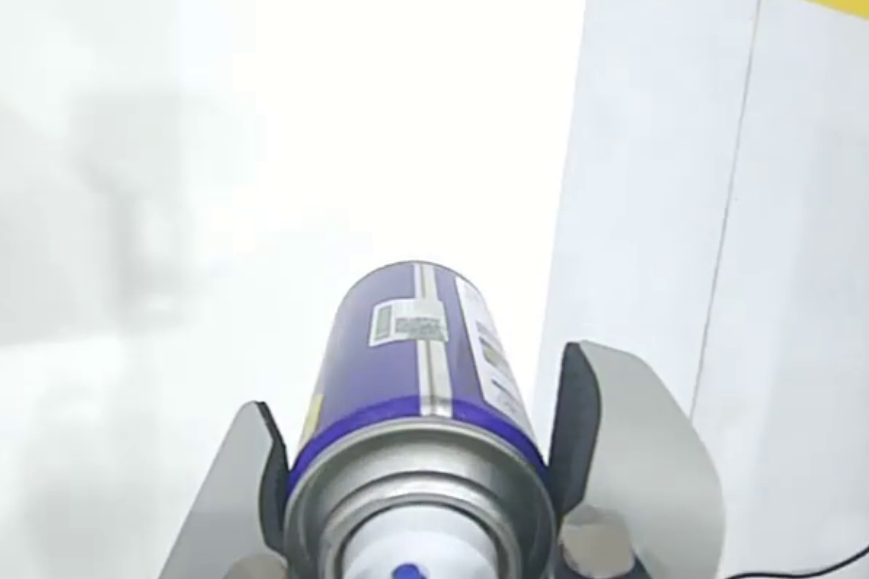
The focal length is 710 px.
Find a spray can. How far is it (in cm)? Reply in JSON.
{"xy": [417, 506], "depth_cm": 9.9}
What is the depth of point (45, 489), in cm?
32.4
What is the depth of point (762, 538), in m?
1.148
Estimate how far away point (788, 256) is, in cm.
110.1
